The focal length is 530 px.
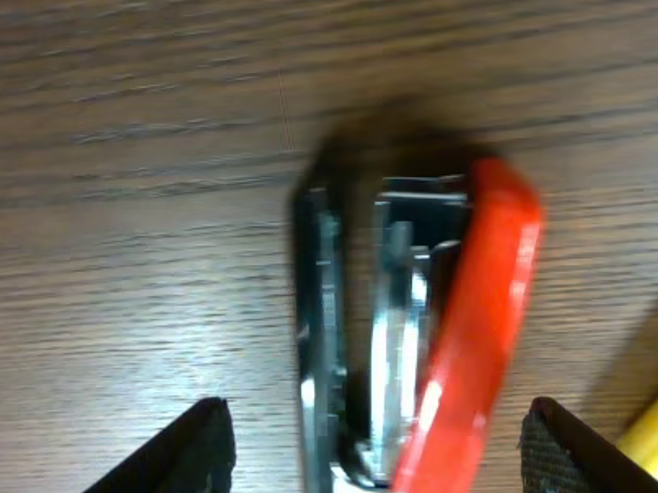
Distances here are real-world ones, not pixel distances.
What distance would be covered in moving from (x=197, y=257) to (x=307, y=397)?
36 millimetres

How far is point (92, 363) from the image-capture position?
13.1cm

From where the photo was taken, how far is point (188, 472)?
77 mm

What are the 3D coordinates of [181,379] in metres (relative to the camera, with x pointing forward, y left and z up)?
(0.129, 0.034, -0.031)

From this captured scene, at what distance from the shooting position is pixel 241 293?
115mm

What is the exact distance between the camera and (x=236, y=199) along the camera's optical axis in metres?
0.104

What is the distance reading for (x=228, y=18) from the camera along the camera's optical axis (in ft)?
0.292

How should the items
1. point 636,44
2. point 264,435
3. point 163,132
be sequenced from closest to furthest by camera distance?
point 636,44, point 163,132, point 264,435

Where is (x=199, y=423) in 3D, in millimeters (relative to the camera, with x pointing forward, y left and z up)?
(83, 19, -27)

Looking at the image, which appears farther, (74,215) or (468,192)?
(74,215)

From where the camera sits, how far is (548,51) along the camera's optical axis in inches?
3.24

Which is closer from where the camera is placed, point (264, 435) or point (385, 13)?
point (385, 13)

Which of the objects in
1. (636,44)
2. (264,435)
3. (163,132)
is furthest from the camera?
(264,435)

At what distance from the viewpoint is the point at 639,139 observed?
3.39 inches

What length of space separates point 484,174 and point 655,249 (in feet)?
0.132

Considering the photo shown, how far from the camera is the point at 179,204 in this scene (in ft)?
0.351

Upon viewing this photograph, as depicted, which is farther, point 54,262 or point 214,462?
point 54,262

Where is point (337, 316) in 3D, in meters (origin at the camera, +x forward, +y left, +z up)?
(0.104, -0.002, -0.014)

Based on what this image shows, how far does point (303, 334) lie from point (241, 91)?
0.047 m

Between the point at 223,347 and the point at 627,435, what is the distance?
93mm

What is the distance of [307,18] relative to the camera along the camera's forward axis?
87mm

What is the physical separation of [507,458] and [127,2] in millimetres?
125

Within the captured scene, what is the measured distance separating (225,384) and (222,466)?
0.119ft
